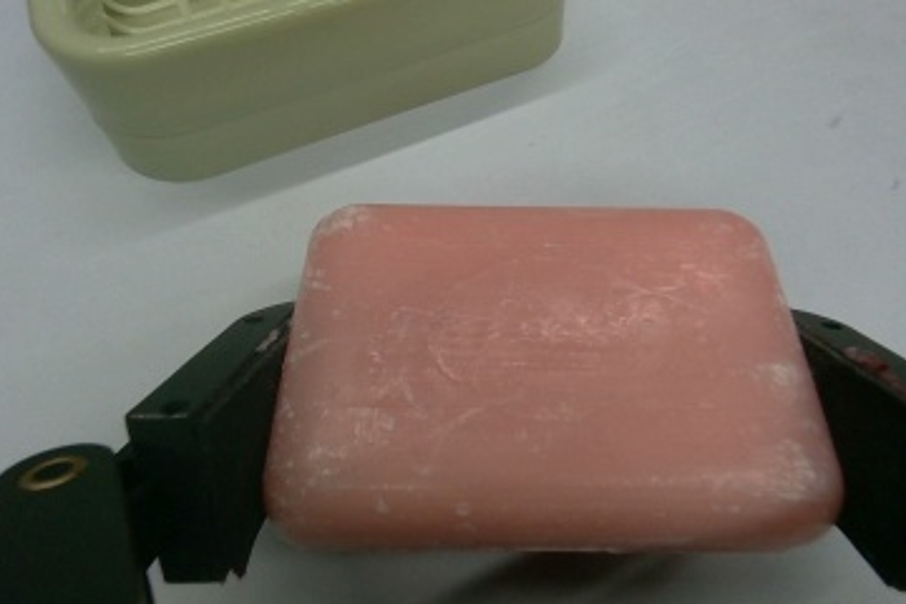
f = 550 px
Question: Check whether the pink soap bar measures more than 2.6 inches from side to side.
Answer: No.

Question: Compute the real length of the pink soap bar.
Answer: Based on the photo, the length of the pink soap bar is estimated at 2.7 inches.

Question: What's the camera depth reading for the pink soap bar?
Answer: The distance from the camera to the pink soap bar is 2.7 inches.

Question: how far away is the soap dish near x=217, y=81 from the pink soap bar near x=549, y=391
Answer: The direct distance between the pink soap bar near x=549, y=391 and the soap dish near x=217, y=81 works out to 3.8 inches.

